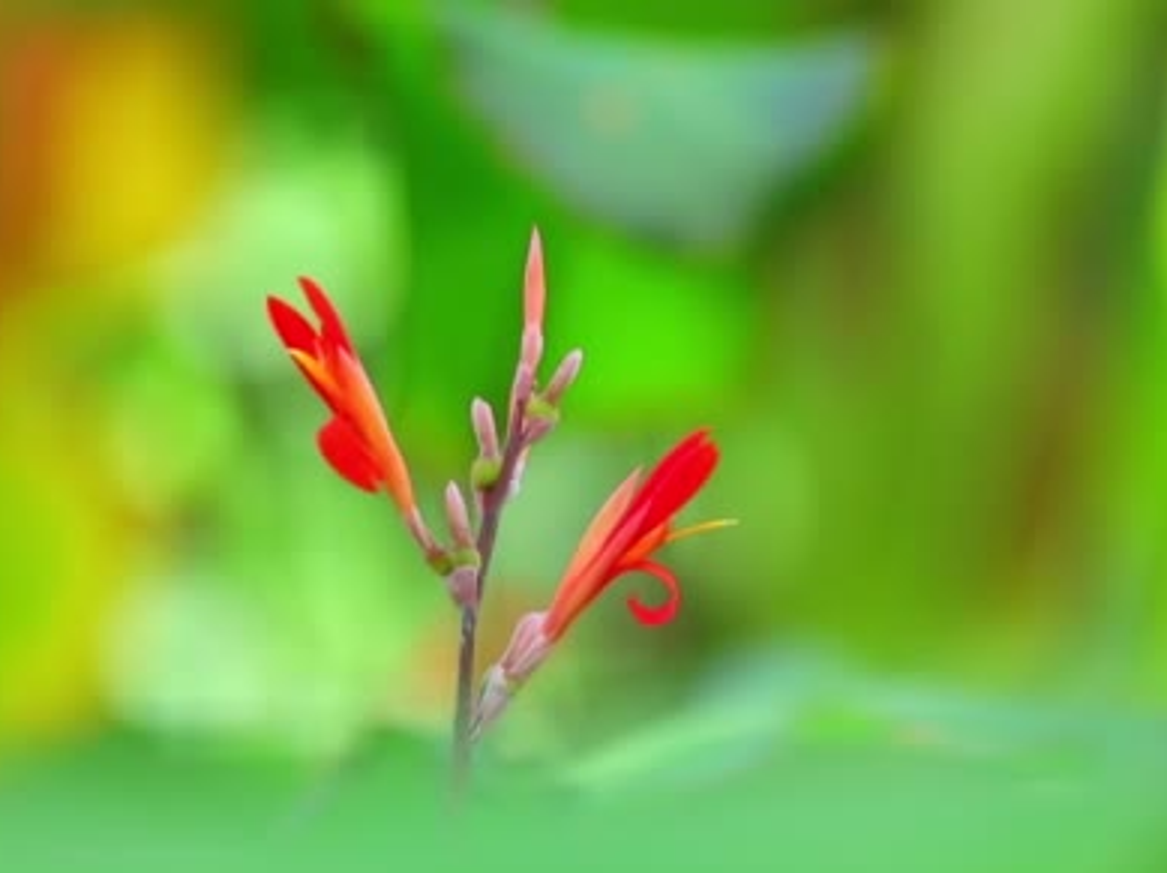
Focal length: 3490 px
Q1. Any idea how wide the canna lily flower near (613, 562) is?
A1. 0.024 m.

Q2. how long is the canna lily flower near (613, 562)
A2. 0.073 m.

